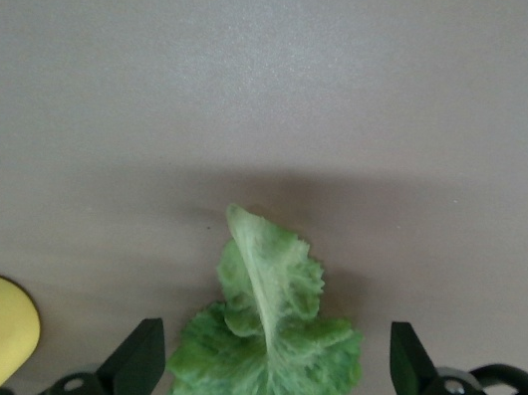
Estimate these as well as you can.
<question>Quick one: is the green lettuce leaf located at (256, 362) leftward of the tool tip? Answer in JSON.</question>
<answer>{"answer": true}</answer>
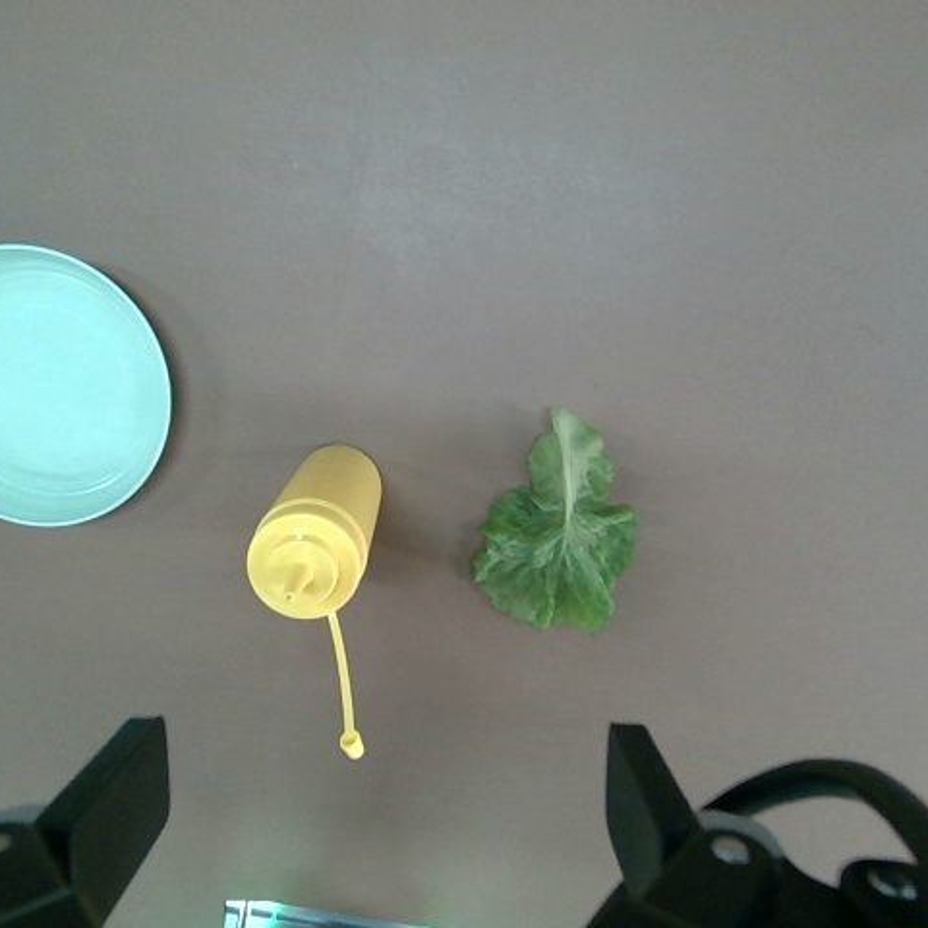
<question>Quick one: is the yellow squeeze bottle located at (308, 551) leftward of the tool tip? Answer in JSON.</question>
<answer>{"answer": true}</answer>
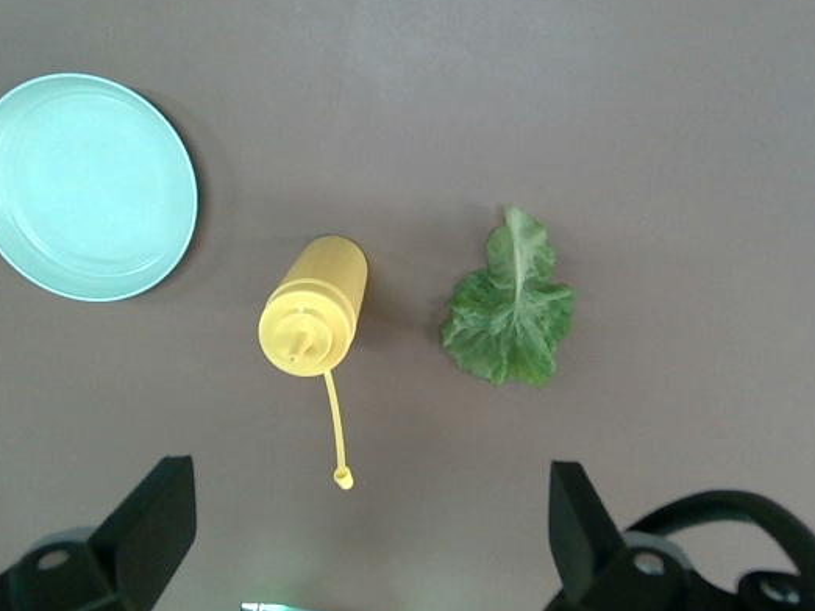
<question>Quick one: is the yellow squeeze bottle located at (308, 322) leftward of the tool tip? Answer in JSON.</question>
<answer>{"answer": true}</answer>
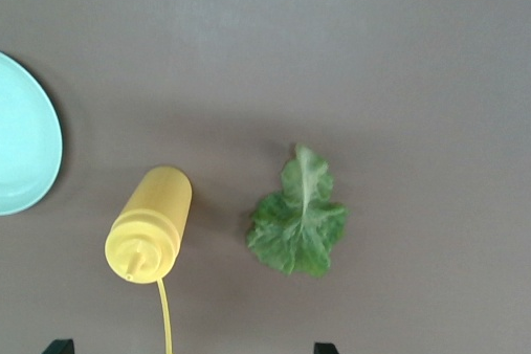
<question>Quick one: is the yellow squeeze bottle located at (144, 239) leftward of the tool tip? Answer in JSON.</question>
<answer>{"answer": true}</answer>
